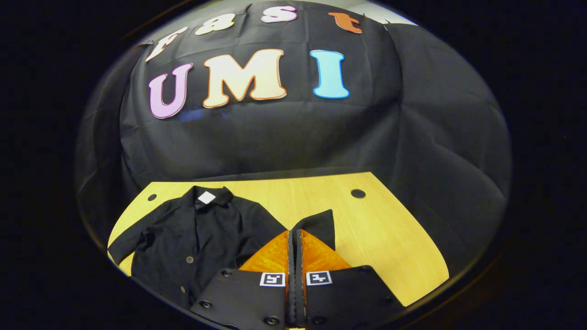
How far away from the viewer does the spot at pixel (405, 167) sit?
Depth: 0.679 m.

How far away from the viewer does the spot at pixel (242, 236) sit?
Depth: 0.301 m.

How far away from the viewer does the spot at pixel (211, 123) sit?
Depth: 0.533 m.

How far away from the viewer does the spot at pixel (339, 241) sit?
Depth: 0.300 m.

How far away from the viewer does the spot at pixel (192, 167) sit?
Depth: 0.622 m.

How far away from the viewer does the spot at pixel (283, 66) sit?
Depth: 0.450 m.

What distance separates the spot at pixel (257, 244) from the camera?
The depth is 0.291 m.

